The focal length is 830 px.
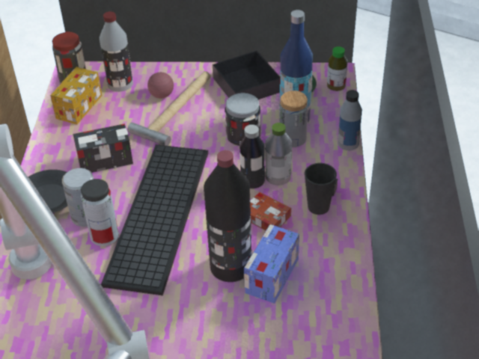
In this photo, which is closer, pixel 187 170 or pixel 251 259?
pixel 251 259

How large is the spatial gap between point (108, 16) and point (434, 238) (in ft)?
3.30

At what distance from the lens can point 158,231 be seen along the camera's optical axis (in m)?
1.78

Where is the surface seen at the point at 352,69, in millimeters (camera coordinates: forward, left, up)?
(2205, -300, 294)

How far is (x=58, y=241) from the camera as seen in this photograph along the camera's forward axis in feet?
4.79

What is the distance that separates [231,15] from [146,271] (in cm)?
91.7

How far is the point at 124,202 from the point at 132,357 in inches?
18.25

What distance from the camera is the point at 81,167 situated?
1920mm

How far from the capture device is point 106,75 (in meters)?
2.15

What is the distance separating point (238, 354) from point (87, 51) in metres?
1.20

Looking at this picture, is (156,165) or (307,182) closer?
(307,182)

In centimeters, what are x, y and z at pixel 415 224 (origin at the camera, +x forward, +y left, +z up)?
(168.7, -35.9, -9.1)

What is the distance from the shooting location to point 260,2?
2.29 meters

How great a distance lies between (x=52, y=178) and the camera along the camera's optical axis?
1916 millimetres

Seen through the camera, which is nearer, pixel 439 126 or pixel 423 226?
pixel 439 126

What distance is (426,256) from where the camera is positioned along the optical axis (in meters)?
1.55

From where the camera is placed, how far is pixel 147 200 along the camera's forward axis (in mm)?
1848

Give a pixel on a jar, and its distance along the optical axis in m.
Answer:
[294, 116], 1.912 m
